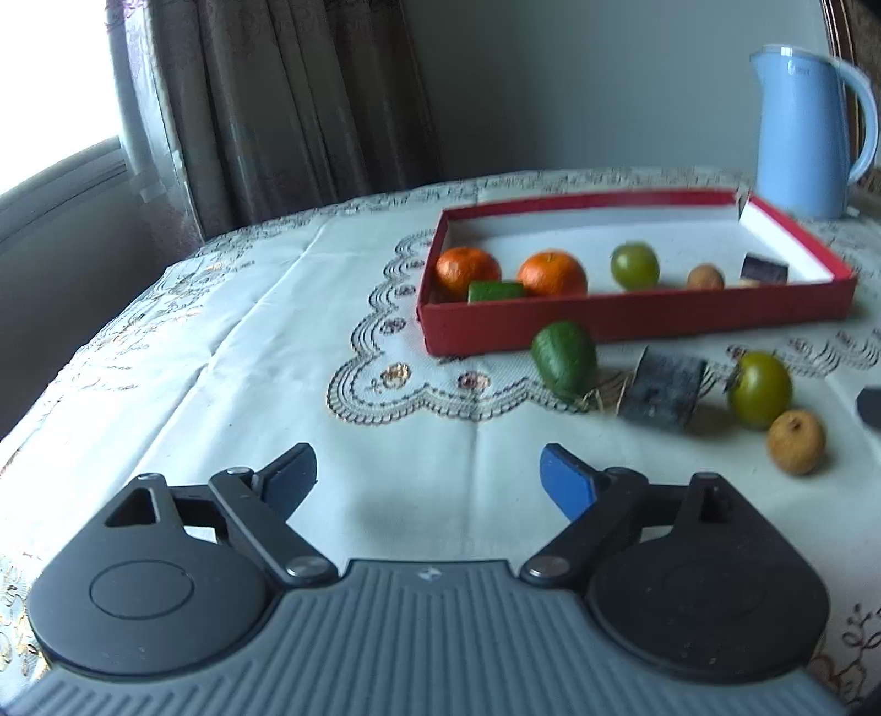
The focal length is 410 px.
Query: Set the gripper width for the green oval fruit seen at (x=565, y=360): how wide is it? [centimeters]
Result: Around 3.0 cm across.
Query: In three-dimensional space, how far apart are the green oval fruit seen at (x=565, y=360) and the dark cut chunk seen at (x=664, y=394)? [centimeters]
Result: Somewhere around 4.9 cm.
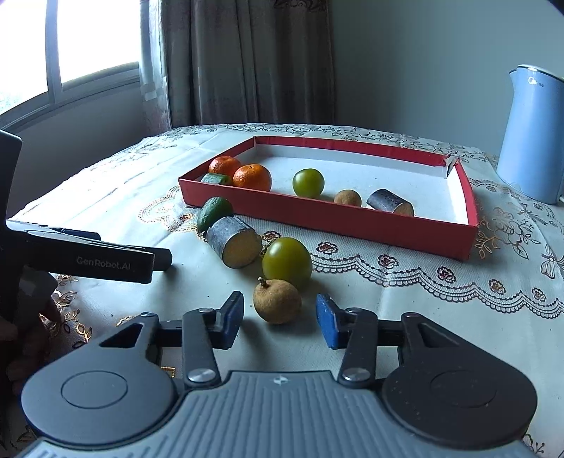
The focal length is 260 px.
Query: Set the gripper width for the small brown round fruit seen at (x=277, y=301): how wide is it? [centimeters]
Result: Around 3.0 cm across.
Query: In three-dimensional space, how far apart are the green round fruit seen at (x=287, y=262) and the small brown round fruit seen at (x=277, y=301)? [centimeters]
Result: Somewhere around 3.1 cm.
